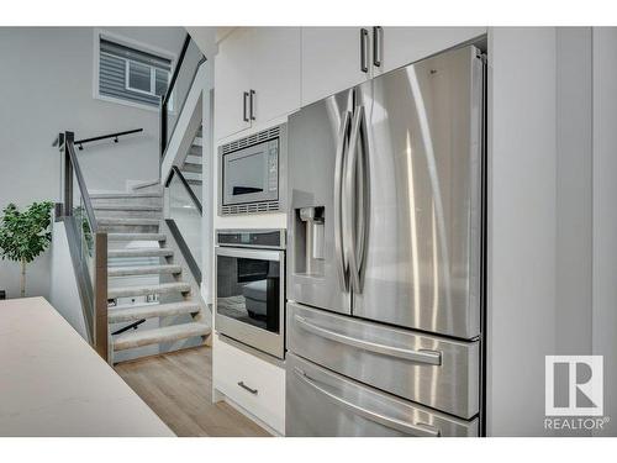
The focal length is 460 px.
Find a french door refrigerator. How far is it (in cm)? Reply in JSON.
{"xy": [386, 257], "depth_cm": 165.5}
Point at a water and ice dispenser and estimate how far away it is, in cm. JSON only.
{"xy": [310, 241], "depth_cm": 208.4}
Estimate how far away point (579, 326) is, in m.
1.590
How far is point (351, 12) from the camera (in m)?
1.786
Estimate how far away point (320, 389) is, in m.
1.902
